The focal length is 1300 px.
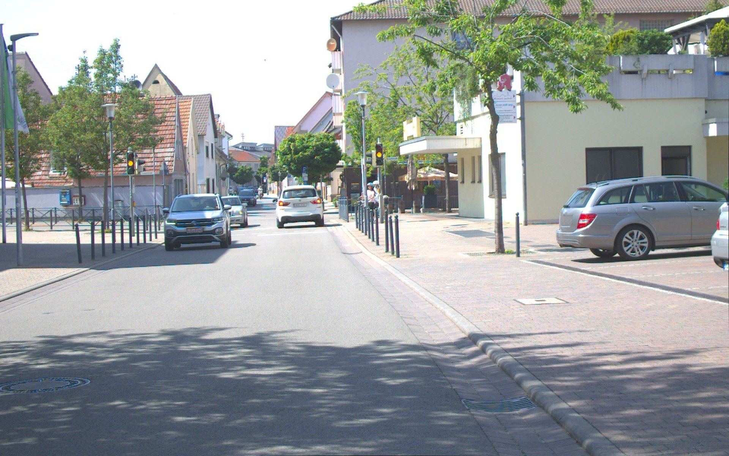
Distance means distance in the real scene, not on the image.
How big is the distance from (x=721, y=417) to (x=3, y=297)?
12.9m

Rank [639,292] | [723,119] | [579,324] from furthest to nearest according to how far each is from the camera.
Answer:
[723,119]
[639,292]
[579,324]

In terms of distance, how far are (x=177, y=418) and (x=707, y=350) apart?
15.5 ft

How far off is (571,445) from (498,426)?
0.70m

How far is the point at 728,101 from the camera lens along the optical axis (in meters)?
43.0

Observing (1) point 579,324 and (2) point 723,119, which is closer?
(1) point 579,324

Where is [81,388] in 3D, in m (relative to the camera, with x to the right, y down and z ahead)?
(-2.08, 1.22, 9.68)

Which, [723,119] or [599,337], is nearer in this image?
[599,337]

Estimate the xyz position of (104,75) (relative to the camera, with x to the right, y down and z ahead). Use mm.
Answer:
(-10553, -6038, 53345)

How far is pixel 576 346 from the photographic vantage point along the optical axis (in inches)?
450

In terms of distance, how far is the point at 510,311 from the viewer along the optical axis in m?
14.5

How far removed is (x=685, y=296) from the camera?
15.4m

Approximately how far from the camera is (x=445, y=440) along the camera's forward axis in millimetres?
7784

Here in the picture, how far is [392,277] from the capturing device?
70.3ft

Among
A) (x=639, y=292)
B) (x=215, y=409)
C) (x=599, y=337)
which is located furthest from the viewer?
(x=639, y=292)

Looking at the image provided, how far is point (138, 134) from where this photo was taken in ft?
174

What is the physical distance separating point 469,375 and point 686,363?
5.61ft

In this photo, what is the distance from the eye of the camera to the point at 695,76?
41.8 metres

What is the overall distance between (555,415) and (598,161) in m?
33.7

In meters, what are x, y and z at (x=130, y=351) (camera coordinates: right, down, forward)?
(-2.10, 1.15, 11.79)

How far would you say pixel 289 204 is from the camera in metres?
49.2

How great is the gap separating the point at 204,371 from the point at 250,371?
37 cm

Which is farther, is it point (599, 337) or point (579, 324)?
point (579, 324)
